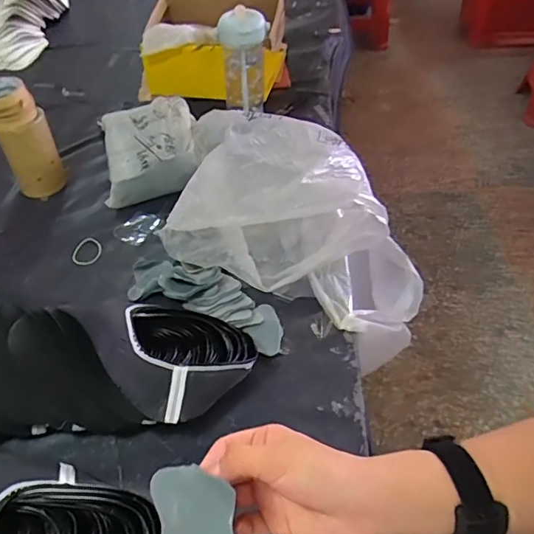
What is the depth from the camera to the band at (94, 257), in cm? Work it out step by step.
Edge pixels: (72, 252), (102, 252)
True size parallel to the image plane ≈ 5.0 cm
Size in the image = 102 − 72 = 30 px
Focal length ≈ 490 px
Distance = focal length × true size ÷ size in the image = 490 × 5.0 ÷ 30 = 81.7 cm
